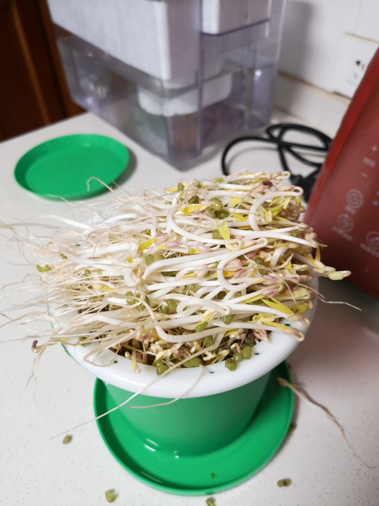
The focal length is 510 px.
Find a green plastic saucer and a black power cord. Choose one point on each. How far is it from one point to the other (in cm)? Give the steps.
Green plastic saucer: pixel (204, 464), depth ~ 32.9 cm
Black power cord: pixel (288, 149), depth ~ 54.2 cm
Gap in the image plane ~ 26.6 cm
Depth gap = 54.2 - 32.9 = 21.3 cm
Distance = sqrt(gap in the image plane**2 + depth gap**2) = sqrt(26.6**2 + 21.3**2) = 34.1 cm
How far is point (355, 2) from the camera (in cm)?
45.1
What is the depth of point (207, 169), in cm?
53.2
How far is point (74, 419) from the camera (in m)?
0.349
